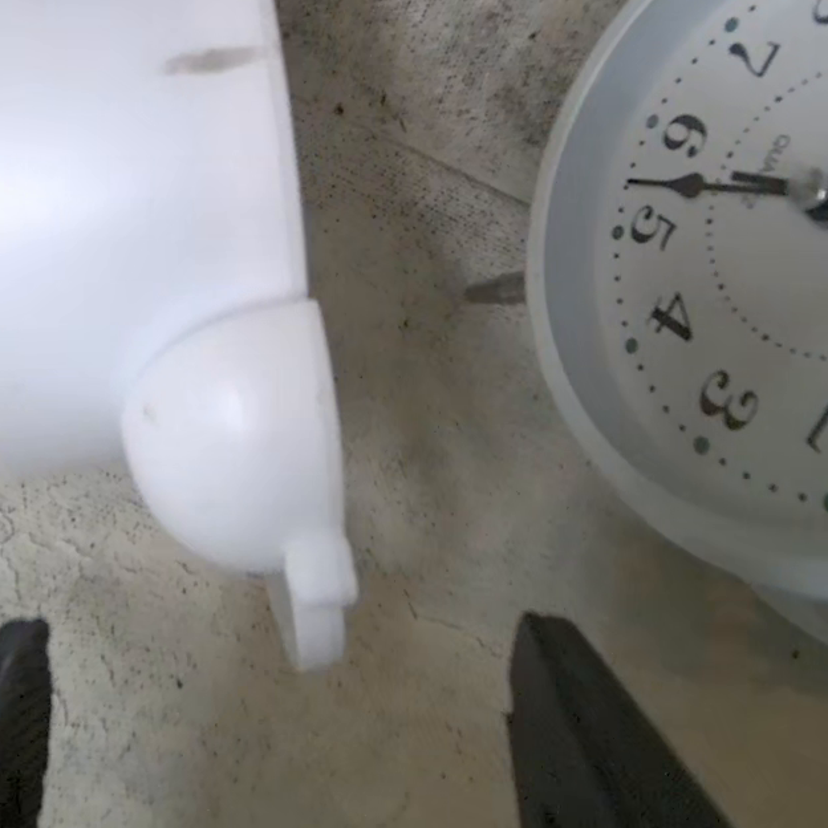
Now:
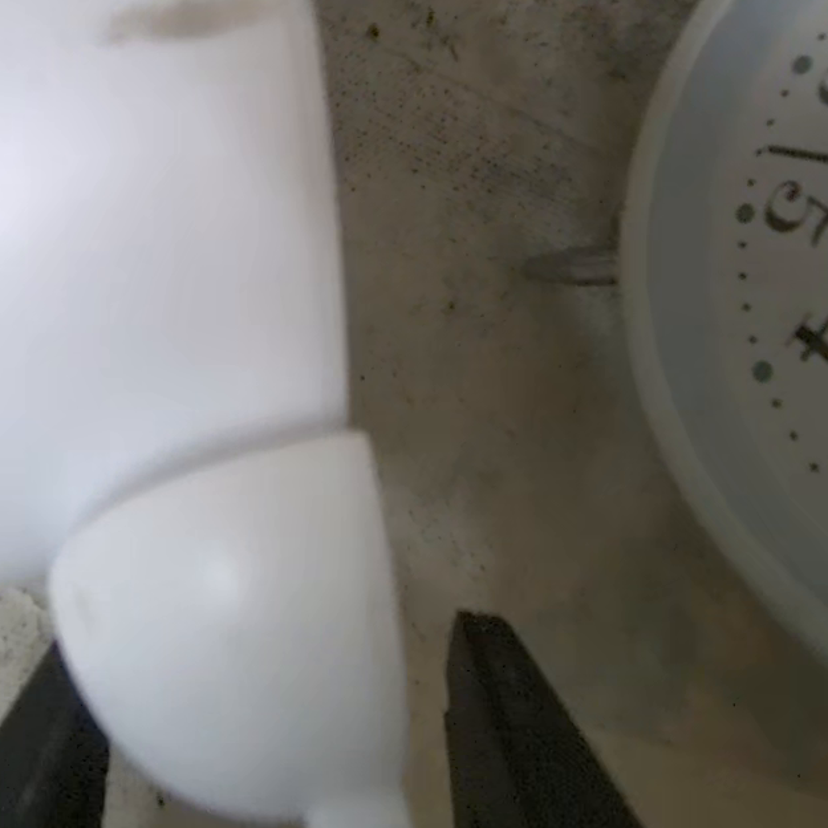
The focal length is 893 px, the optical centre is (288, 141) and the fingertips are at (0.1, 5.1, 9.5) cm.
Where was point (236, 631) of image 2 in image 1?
[239, 416]
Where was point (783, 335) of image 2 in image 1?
[644, 317]
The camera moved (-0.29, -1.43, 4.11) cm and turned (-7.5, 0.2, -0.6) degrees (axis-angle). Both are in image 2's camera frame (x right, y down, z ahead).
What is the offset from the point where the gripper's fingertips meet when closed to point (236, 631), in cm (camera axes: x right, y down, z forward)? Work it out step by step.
In image 1: (239, 416)
Lens distortion: small
Corrected for the turn = (239, 416) rotated by (7.5, -0.2, 0.6) degrees = (235, 292)
Parallax in y = 292 − 631 = -339 px
Pixels from centre = 292 − 141 = 151 px
Depth = (focal length × move down − pixels from centre × move ahead) / parallax = (893 × (-1.43) − 151 × 4.11) / (-339) = (-1276.99 − 620.61) / (-339) = -1897.6 / (-339) = 5.6 cm
Right of the camera ≈ -0.3 cm
Down from the camera ≈ 2.9 cm
From the fingertips = (right, down, depth) − fingertips = (-0.3, 2.9, 5.6) − (0.1, 5.1, 9.5) = (-0.4, -2.2, -3.9) cm
Between the fingers? no
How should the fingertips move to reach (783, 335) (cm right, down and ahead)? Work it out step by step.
In image 1: (644, 317)
Lens distortion: small
Corrected for the turn = (644, 317) rotated by (7.5, -0.2, 0.6) degrees = (633, 201)
Parallax in x = 633 − 783 = -150 px
Pixels from centre = 633 − 288 = 345 px
Depth = (focal length × move right − pixels from centre × move ahead) / parallax = (893 × (-0.29) − 345 × 4.11) / (-150) = (-258.97 − 1417.95) / (-150) = -1676.92 / (-150) = 11.2 cm
Right of the camera = (x − centre x) × depth / focal length = (783 − 288) × 11.2 / 893 = 6.2 cm
Down from the camera = (y − centre y) × depth / focal length = (335 − 141) × 11.2 / 893 = 2.4 cm
From the fingertips = (right, down, depth) − fingertips = (6.2, 2.4, 11.2) − (0.1, 5.1, 9.5) = (6.1, -2.7, 1.7) cm
Between the fingers? no
